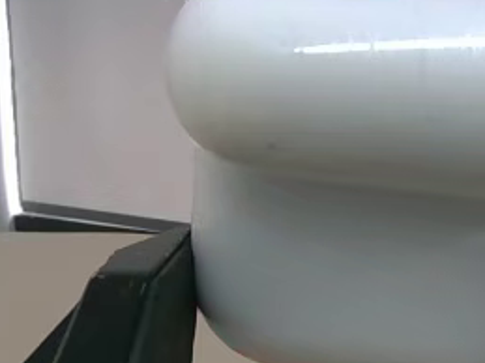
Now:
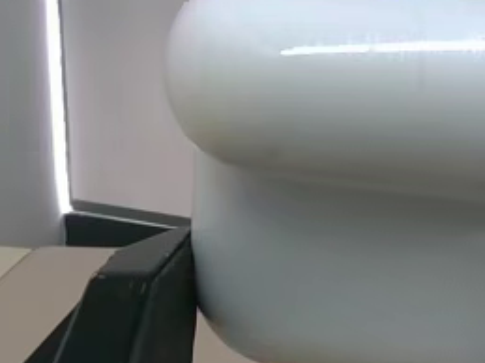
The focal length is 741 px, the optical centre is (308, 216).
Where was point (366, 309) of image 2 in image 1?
moved
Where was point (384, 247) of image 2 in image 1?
moved
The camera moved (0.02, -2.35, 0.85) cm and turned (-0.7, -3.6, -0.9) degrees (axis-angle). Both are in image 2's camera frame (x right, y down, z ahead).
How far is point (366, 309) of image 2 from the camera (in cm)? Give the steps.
Same point in image 1: it moved, so can't triangulate
Depth: about 9.0 cm
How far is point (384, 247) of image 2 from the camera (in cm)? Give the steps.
Same point in image 1: it moved, so can't triangulate
Depth: about 8.7 cm
